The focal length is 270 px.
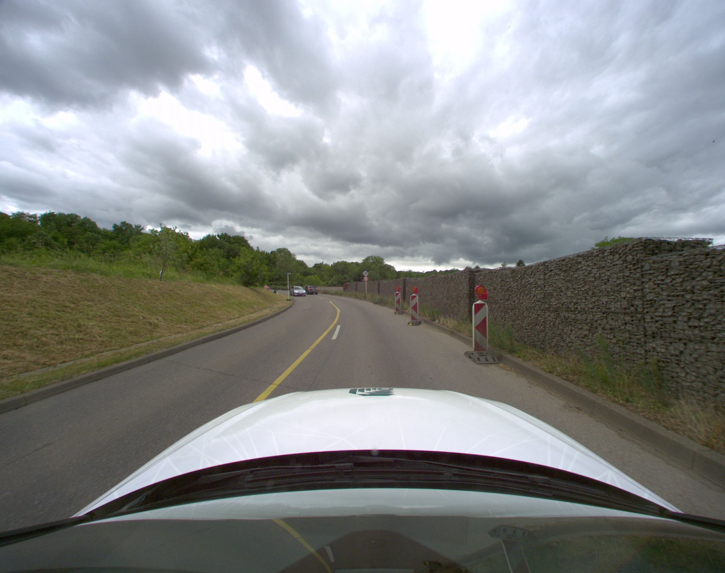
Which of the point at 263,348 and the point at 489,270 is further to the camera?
the point at 489,270

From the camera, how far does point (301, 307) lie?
21047 mm

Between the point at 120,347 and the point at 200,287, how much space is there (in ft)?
28.5

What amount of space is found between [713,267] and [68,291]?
1349 centimetres

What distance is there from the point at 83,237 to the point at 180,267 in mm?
95411

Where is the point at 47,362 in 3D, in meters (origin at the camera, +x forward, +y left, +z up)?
(5.24, 6.17, -1.48)

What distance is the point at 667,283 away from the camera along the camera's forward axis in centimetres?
338

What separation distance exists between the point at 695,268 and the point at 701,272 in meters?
0.07

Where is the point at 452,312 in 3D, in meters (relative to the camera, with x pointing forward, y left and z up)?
(11.00, -3.45, -1.09)

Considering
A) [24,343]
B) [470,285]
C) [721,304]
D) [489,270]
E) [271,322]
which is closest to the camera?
[721,304]

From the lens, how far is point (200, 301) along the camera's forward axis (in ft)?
42.6

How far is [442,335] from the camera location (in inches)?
329

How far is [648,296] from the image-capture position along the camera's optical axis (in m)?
3.60

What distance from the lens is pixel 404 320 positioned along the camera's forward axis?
1222 cm

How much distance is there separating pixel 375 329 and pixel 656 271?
290 inches

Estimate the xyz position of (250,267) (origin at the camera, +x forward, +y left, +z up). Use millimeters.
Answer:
(24457, 10572, 1509)

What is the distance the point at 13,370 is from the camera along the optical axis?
4.70 meters

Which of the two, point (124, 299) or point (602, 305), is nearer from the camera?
point (602, 305)

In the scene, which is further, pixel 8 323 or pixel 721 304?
pixel 8 323

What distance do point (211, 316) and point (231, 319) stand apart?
95 cm

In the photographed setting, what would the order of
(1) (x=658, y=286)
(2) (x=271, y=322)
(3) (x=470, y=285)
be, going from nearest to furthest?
(1) (x=658, y=286), (3) (x=470, y=285), (2) (x=271, y=322)

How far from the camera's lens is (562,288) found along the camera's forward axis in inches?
205

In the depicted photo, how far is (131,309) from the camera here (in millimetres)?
8880
